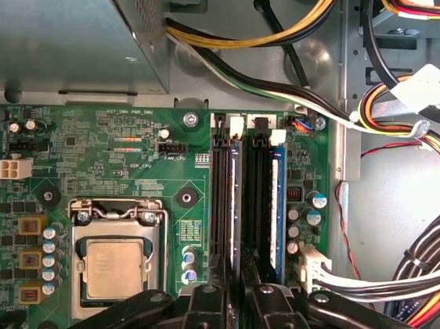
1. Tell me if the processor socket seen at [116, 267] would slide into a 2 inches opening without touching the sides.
Yes.
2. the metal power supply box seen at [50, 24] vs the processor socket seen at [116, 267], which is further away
The processor socket is the farther one.
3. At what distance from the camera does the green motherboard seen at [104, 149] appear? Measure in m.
The depth is 0.170 meters.
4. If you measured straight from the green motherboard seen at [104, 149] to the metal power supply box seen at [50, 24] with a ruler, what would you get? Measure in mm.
~104 millimeters
